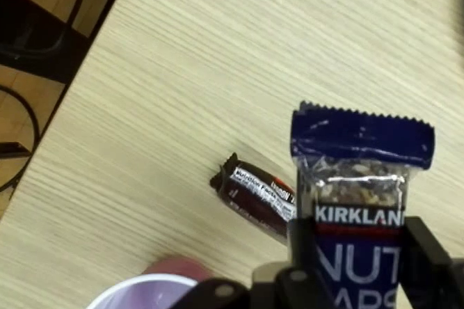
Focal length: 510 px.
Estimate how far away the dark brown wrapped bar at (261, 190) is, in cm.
36.0
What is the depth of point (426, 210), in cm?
39.1
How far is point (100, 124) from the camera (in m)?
0.362
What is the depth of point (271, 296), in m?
0.127
